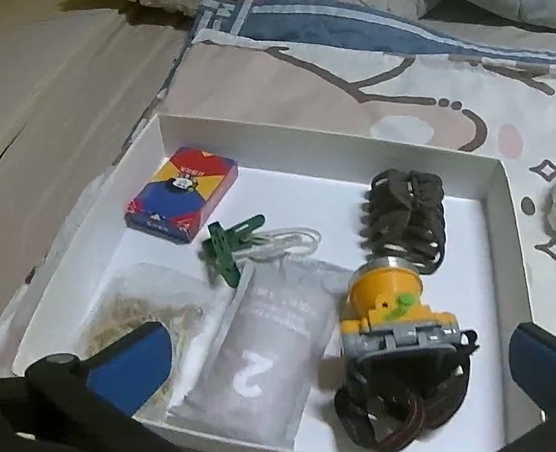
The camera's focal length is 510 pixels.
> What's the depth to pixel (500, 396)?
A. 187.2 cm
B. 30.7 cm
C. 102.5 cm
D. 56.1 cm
B. 30.7 cm
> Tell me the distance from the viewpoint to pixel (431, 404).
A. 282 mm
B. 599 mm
A. 282 mm
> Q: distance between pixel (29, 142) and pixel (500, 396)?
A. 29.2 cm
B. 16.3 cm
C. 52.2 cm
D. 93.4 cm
C. 52.2 cm
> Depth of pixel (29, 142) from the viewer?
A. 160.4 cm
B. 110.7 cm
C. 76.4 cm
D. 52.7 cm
D. 52.7 cm
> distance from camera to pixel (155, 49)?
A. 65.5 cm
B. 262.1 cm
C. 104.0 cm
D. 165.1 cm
A. 65.5 cm
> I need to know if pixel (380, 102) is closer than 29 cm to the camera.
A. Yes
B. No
B. No
